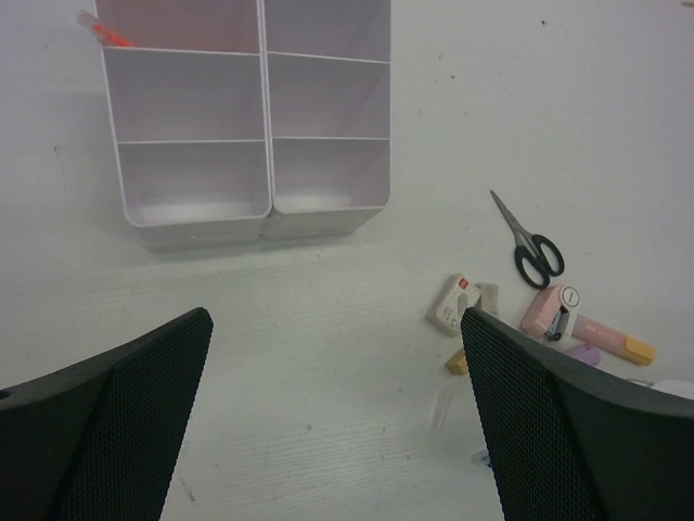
Prompt: What is the depth value of the spot at (127, 141)? Tell me briefly.
Response: 28.4cm or so.

Prompt: In terms of distance from the camera, does the spot at (337, 498) exceed the spot at (630, 396)? (Y/N)
Response: Y

Prompt: How far does the spot at (0, 212) lie from the point of view of this shot? Tell me briefly.
Response: Roughly 30.8cm.

